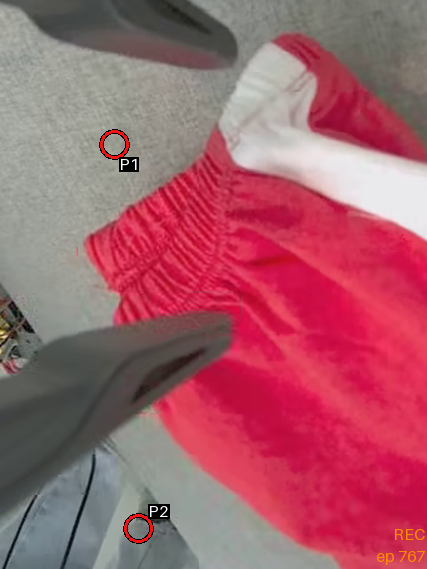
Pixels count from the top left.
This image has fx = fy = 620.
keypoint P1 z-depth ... 21 cm
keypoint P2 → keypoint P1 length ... 102 cm
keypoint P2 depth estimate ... 112 cm
